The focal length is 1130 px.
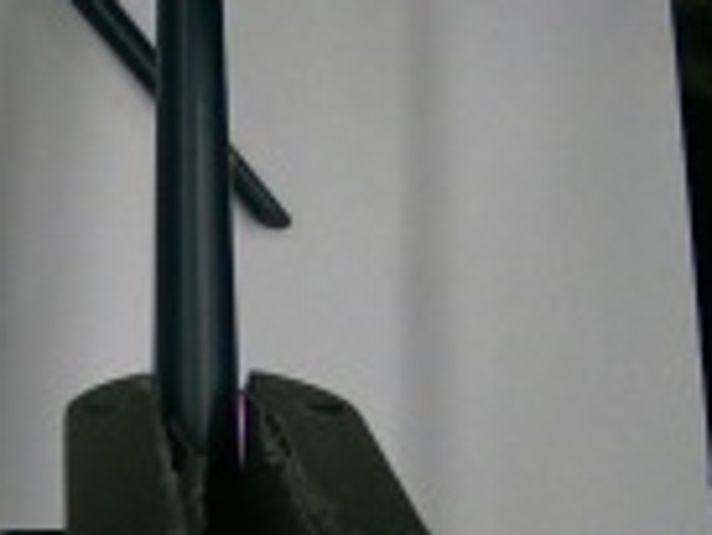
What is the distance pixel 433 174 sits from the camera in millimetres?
228

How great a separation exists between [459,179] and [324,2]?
0.04m

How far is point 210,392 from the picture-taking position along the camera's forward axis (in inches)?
3.58

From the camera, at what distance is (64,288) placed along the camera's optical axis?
0.21 metres

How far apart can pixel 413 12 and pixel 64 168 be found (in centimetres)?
7.6

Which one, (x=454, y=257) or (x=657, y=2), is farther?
(x=657, y=2)

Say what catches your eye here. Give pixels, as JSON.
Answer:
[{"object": "dark blue pencil", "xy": [194, 90]}]

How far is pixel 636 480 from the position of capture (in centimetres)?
21.3

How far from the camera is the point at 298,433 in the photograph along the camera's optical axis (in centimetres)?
9.0

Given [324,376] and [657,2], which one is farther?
[657,2]

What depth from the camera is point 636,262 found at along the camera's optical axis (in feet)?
0.75

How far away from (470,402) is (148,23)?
9.8 centimetres

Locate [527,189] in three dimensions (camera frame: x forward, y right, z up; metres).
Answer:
(0.229, 0.031, 0.014)

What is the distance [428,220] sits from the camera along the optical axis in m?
0.22

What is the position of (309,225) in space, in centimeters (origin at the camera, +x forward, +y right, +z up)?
(22.0, -1.0, 0.8)

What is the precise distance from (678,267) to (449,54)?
0.06 metres

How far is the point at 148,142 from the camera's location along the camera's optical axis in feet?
0.73
